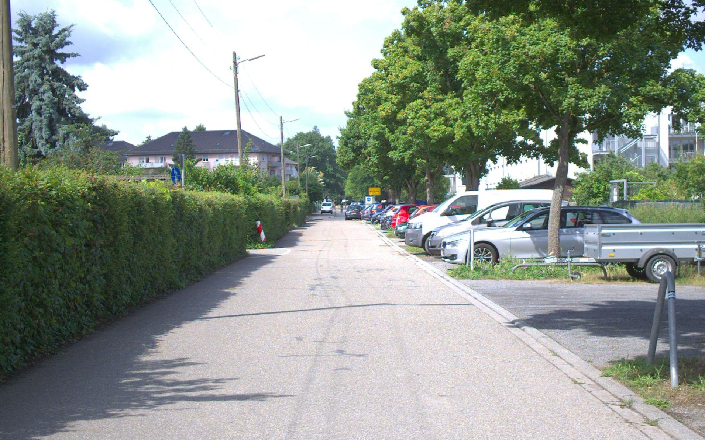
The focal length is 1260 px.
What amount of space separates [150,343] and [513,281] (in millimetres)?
12259

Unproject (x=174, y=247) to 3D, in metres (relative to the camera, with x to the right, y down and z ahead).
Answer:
(-2.71, 0.42, 19.26)

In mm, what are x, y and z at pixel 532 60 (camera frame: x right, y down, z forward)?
(3337, -2940, 23481)

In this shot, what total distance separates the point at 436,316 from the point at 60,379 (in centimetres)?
716

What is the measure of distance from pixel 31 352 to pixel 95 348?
4.19 feet

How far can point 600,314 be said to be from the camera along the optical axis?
1678 cm

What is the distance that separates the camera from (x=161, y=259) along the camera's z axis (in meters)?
18.2

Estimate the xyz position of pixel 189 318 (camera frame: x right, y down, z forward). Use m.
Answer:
(-2.04, 1.23, 15.84)

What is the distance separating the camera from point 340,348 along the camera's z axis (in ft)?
42.0

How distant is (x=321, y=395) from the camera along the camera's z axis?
9.80 metres

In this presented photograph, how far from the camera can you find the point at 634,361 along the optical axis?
37.7 feet

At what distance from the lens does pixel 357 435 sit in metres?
8.27

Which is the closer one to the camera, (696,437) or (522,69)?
(696,437)

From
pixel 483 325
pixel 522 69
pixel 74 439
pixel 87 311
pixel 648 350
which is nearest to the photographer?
pixel 74 439

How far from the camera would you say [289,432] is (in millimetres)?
8199

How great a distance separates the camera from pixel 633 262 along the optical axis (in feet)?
75.9

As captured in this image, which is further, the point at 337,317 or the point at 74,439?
the point at 337,317

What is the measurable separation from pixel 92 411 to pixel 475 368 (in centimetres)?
386

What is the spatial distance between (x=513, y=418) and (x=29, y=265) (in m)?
4.10

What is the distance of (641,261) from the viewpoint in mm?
23142

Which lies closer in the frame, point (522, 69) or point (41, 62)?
point (522, 69)

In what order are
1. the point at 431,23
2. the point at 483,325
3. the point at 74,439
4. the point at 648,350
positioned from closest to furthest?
the point at 74,439 → the point at 648,350 → the point at 483,325 → the point at 431,23

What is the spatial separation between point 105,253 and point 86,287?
96 centimetres
